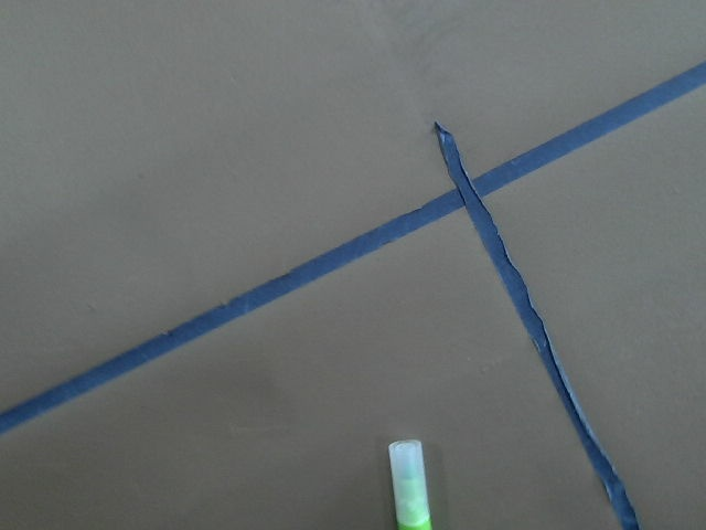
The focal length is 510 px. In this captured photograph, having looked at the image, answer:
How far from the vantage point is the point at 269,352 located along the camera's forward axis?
0.853 ft

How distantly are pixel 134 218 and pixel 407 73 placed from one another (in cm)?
15.7

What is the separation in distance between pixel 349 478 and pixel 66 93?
24.4 centimetres

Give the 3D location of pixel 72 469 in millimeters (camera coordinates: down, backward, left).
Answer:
(104, -263, 145)

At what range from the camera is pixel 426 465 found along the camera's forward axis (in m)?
0.258

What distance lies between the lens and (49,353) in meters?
0.263

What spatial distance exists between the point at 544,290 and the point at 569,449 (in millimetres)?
80

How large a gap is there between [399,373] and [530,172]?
0.394 feet

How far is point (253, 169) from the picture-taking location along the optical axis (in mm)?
260

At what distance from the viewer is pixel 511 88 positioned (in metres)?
0.257

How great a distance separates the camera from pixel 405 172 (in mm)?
259

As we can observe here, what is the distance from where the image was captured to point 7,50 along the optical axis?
26.3 centimetres

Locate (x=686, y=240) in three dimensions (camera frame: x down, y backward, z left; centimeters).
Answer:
(-1.4, -25.5, -16.6)

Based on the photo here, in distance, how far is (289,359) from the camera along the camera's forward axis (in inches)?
10.23

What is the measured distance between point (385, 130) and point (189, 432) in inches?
7.18

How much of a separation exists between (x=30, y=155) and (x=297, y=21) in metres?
0.153

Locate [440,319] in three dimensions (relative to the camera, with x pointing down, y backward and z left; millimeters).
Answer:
(26, -258, -44)

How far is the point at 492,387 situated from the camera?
25.7 centimetres
